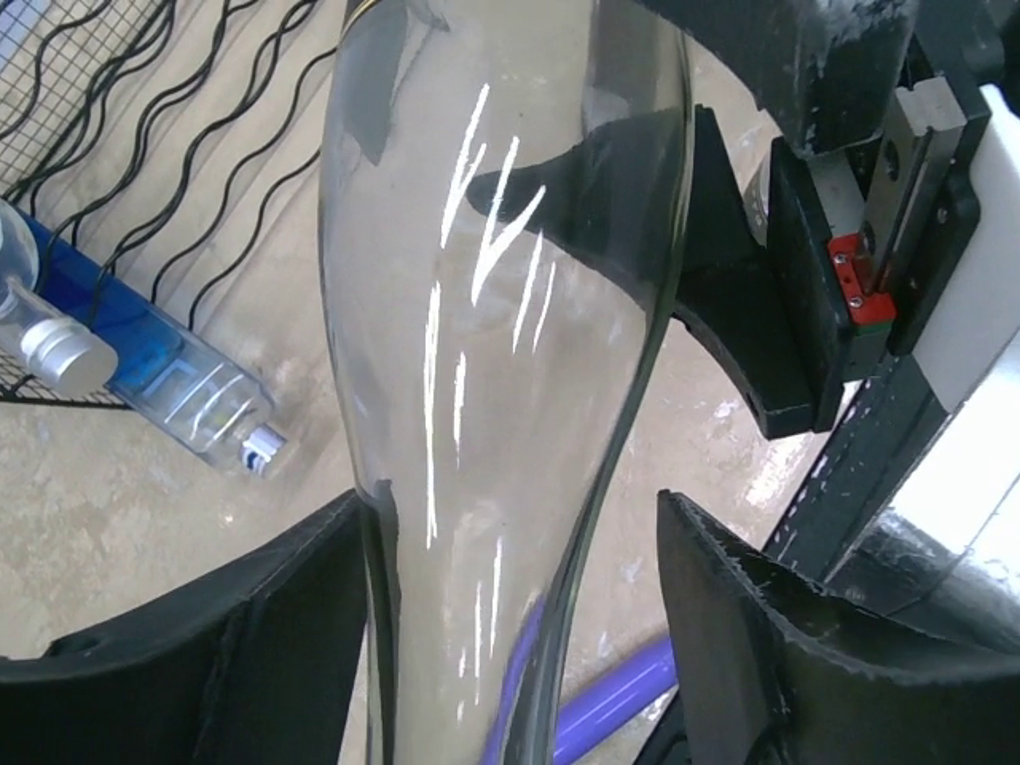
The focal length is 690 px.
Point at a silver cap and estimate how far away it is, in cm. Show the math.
Position in the image: (72, 357)
Endpoints: (45, 383), (89, 329)
Size in pixels = √((89 - 45)² + (383 - 329)²) = 70 px
Actual size ≈ 3.4 cm
Distance = focal length × actual size / size in pixels = 690 × 3.4 / 70 = 33.5 cm
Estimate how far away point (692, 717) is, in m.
0.11
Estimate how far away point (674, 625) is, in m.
0.13
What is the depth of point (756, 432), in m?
0.49
